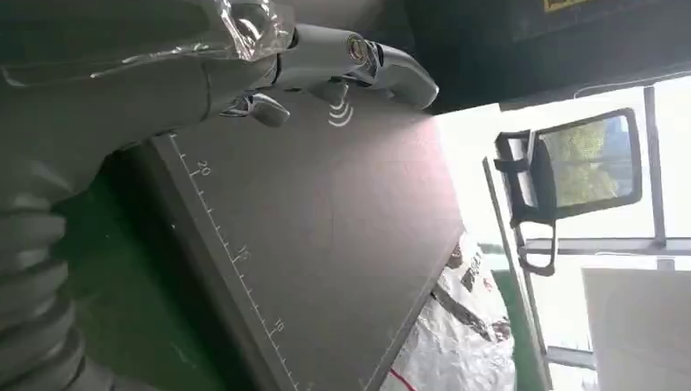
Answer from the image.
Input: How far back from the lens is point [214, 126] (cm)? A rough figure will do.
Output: 20 centimeters.
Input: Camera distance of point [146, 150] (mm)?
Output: 168 millimeters.
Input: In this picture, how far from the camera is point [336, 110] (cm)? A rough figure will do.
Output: 29 centimeters.
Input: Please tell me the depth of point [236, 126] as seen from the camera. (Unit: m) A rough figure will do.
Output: 0.21 meters.
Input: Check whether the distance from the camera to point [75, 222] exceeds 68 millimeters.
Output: Yes.
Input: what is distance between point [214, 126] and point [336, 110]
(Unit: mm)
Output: 113 millimeters.
